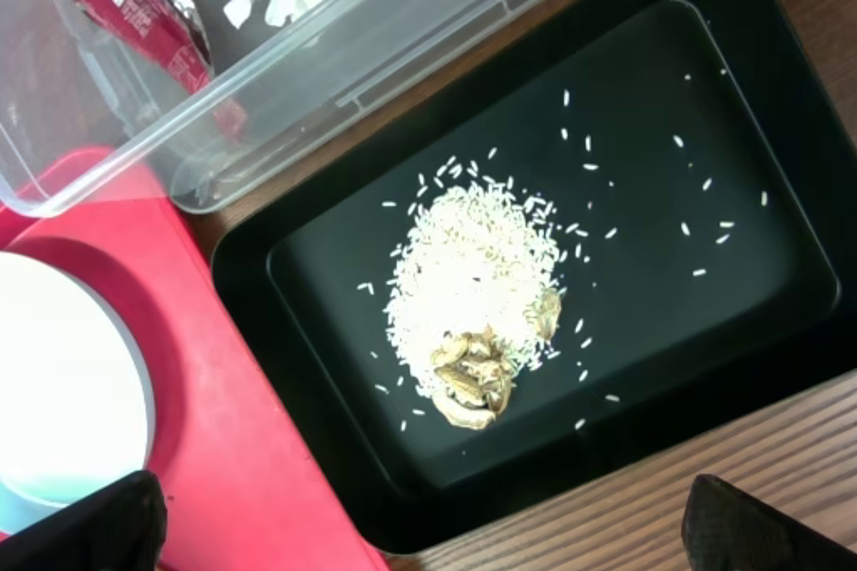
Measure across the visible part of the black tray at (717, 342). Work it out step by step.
Physical size ≈ 27.3 cm
Edges: (289, 410), (838, 122)
Size in pixels = sqrt((838 - 289)^2 + (410 - 122)^2) = 620 px
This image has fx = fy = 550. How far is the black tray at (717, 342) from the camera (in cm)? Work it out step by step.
Distance from the camera = focal length * physical size / size in pixels = 550 * 27.3 / 620 = 24.2 cm
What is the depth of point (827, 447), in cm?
26.0
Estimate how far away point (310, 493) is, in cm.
32.2
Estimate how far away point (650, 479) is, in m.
0.280
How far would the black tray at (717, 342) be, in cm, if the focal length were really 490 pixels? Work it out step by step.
Distance from the camera = focal length * physical size / size in pixels = 490 * 27.3 / 620 = 21.6 cm
